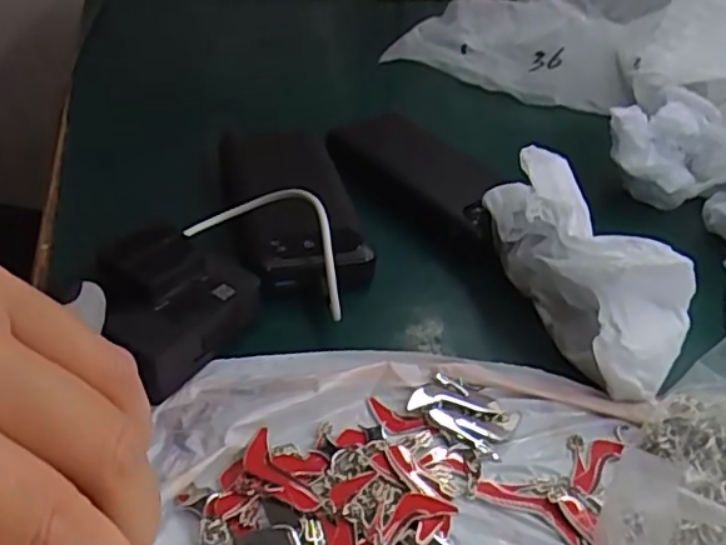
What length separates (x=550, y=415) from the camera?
0.349 metres

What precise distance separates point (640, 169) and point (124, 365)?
41.2cm

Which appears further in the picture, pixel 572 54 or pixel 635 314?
pixel 572 54

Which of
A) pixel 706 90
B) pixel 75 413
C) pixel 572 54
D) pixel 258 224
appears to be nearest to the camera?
pixel 75 413

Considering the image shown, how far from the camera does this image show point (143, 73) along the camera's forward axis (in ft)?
2.595

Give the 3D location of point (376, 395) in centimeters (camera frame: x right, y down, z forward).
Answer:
(0.7, 6.1, 34.9)

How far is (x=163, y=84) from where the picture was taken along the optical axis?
82.1 cm

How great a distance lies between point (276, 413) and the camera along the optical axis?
1.049 ft

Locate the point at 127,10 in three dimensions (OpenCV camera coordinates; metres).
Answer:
(-0.248, -0.276, 0.737)

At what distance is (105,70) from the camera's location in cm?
76.5

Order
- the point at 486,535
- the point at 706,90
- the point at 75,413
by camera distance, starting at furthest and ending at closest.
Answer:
the point at 706,90
the point at 486,535
the point at 75,413

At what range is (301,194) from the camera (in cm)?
37.8

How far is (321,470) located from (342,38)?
0.621m

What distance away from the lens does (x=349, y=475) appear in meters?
0.310

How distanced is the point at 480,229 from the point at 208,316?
18.4 centimetres

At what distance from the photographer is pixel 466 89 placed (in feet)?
2.156

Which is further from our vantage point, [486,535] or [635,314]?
[635,314]

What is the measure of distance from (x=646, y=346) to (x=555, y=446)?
2.65 inches

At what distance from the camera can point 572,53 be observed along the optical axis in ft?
2.086

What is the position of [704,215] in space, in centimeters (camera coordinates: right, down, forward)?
(23.7, -4.0, 48.7)

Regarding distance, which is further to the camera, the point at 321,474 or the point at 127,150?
the point at 127,150

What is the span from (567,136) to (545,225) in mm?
271

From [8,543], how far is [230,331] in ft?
0.776
